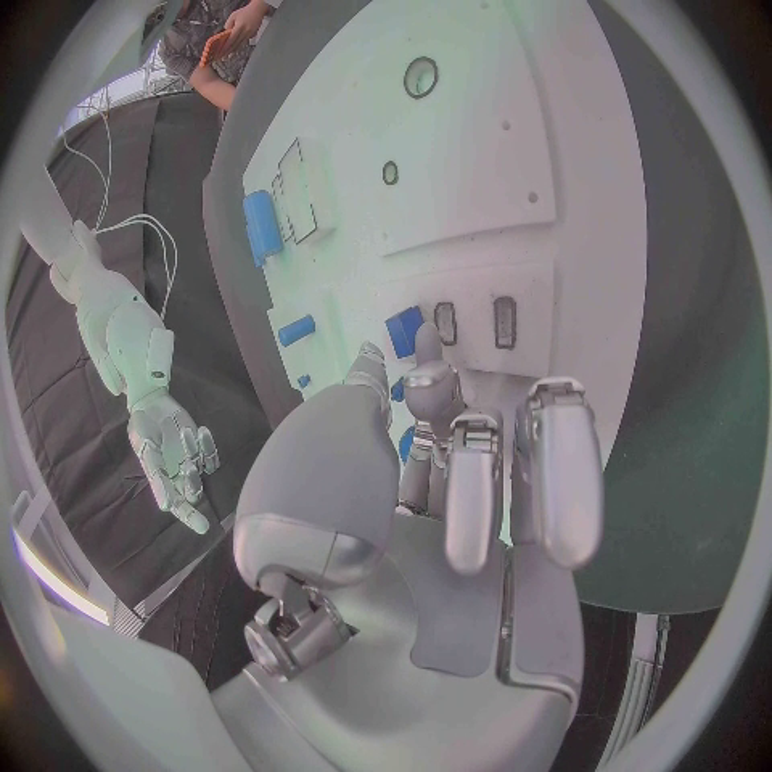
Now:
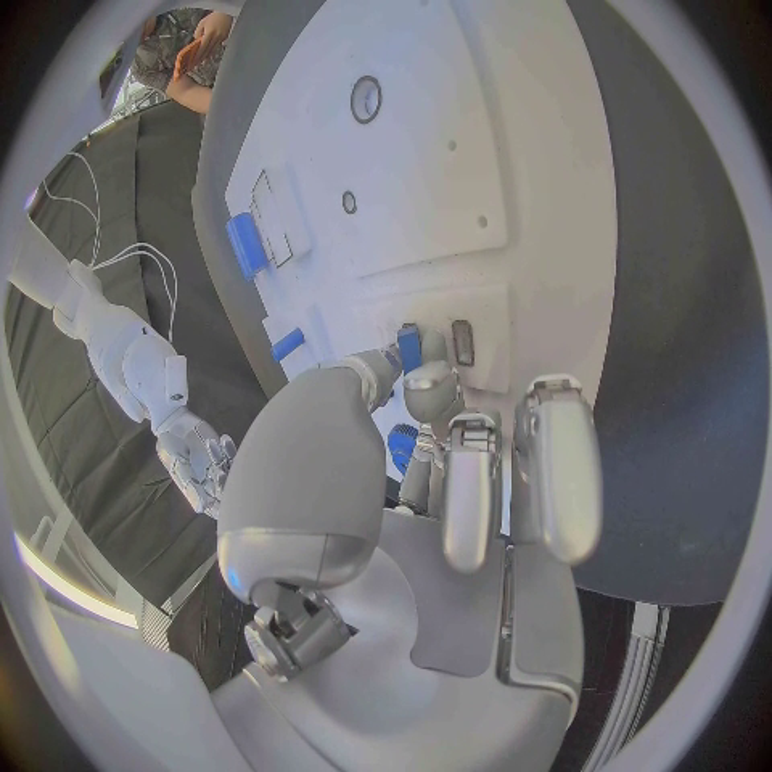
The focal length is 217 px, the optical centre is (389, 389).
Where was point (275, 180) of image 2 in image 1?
[308, 151]
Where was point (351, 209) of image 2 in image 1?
[391, 180]
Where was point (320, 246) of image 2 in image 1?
[348, 223]
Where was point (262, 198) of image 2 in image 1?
[290, 170]
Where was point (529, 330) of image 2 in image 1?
[571, 311]
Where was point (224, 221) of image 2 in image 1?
[237, 206]
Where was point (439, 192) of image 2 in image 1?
[491, 166]
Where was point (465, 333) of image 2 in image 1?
[508, 312]
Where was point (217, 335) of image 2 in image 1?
[215, 334]
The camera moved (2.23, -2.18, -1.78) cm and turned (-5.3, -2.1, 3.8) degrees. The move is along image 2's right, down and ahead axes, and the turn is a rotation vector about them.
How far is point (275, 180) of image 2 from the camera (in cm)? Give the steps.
Same point in image 1: (308, 151)
Lens distortion: too large to triangulate
Depth ≈ 13.2 cm
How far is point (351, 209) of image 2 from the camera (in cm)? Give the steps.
Same point in image 1: (391, 180)
Lens distortion: too large to triangulate
Depth ≈ 11.9 cm
